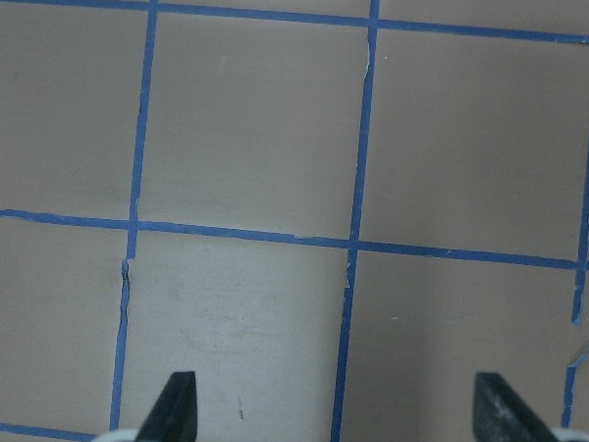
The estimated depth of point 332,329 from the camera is 49.2 cm.
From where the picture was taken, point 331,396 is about 49.2 cm away.
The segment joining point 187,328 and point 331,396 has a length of 17.3 cm.
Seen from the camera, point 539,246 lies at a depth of 48.3 cm.
